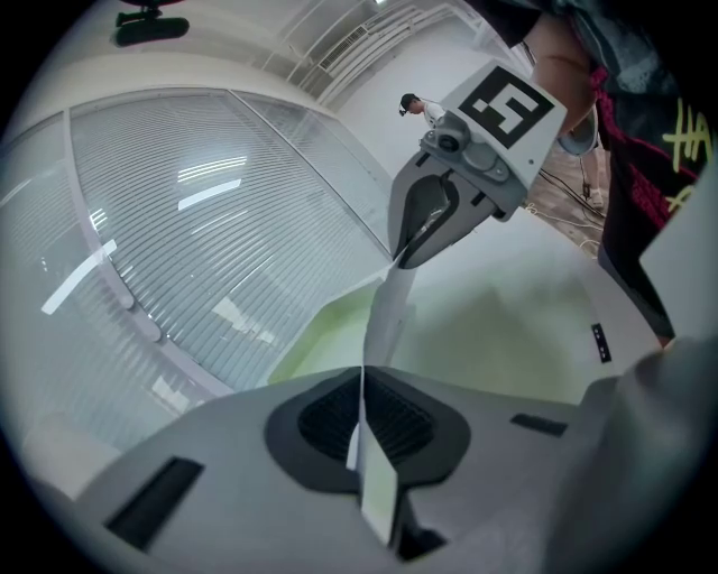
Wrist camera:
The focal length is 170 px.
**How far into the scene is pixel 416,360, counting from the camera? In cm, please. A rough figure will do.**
Its depth is about 18 centimetres.

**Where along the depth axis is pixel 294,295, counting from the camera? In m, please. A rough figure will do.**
I'd say 0.52 metres.

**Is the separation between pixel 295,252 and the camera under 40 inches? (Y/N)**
Y

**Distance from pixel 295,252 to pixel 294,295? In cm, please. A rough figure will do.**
The distance is about 16 centimetres.

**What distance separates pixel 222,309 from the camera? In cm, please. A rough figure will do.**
Maybe 35 centimetres.

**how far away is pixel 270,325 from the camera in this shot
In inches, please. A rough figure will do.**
Maybe 17 inches.

